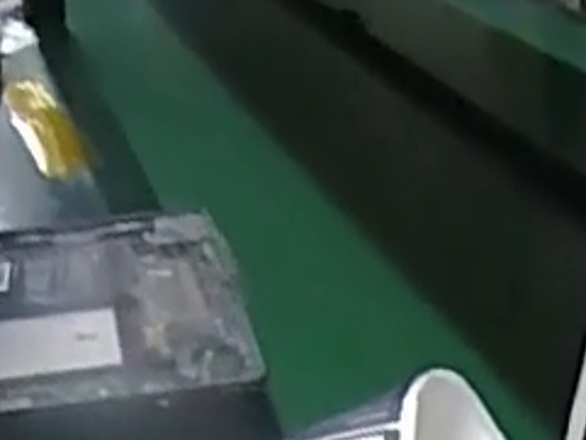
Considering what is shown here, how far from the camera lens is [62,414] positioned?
0.691m

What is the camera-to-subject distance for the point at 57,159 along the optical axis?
1381 mm

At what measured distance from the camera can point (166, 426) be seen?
67.1cm

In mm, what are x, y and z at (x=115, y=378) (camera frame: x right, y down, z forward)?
(-92, 82, 716)

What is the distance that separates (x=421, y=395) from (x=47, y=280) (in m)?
0.320

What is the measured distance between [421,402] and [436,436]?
2.0cm

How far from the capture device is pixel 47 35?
5.209 feet

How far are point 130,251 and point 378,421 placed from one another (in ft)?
1.091

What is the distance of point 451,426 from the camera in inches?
24.49

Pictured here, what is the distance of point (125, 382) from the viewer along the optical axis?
0.711m

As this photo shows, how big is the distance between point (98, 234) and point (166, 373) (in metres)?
0.213

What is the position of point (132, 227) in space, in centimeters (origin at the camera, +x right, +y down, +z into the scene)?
(-10.5, 0.5, 90.6)

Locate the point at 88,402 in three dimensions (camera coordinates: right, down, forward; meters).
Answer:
(-0.103, 0.092, 0.697)

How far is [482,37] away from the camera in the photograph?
5.550ft

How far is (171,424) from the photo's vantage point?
674 millimetres

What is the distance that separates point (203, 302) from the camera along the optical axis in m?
0.830
